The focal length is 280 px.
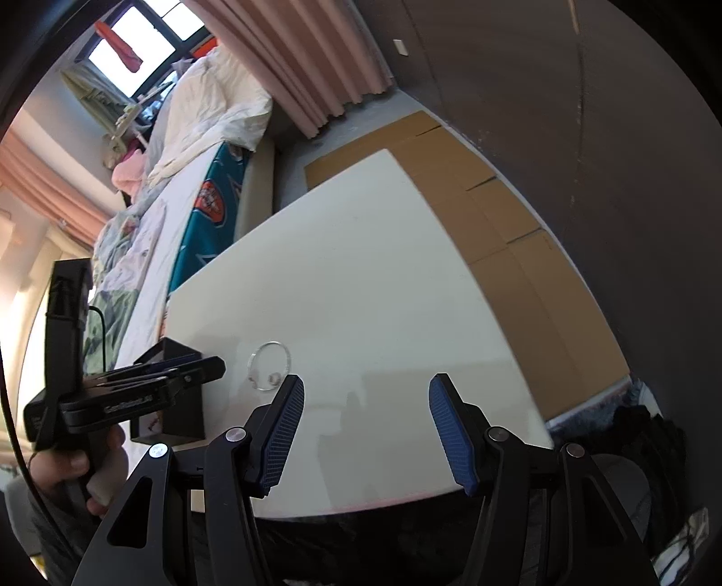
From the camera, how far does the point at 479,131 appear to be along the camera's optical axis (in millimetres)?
732

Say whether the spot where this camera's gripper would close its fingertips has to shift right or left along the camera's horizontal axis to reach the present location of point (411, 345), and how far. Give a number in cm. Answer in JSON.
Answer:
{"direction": "right", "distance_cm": 3.4}

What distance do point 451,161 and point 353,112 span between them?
0.912 meters

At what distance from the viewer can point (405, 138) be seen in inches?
41.41

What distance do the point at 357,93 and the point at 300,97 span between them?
35.4 cm

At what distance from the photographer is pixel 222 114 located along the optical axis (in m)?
1.008

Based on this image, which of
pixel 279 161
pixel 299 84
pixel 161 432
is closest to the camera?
pixel 161 432

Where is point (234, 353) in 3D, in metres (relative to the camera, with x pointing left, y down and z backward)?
(0.145, 0.048, -0.284)

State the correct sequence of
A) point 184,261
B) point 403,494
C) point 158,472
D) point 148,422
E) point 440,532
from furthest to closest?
point 184,261, point 440,532, point 148,422, point 403,494, point 158,472

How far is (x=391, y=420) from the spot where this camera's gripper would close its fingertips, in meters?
0.071

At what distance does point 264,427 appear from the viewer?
0.265 feet

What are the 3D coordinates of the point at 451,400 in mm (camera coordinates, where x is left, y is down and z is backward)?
(-31, 32, -93)

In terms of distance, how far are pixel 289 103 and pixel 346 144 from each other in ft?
1.260

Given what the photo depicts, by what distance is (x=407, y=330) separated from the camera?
20.8 centimetres

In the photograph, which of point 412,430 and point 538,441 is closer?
point 538,441

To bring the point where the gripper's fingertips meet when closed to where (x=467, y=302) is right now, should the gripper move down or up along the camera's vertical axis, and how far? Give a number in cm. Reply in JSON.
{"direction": "up", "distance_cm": 4.2}

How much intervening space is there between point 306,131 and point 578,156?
132.3cm

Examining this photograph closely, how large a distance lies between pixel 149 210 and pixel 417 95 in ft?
4.735

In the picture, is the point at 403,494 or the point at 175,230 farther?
the point at 175,230

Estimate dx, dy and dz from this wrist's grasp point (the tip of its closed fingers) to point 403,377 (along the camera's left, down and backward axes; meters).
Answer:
(-0.027, 0.012, -0.065)

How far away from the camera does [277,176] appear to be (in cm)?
135.9

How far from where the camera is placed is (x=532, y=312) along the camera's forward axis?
573mm

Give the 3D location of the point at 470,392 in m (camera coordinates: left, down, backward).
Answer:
(-0.069, 0.054, -0.168)

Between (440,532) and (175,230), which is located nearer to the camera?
(440,532)

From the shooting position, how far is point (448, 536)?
0.327 metres

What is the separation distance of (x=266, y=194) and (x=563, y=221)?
41.61 inches

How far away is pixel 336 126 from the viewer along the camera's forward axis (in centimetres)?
136.5
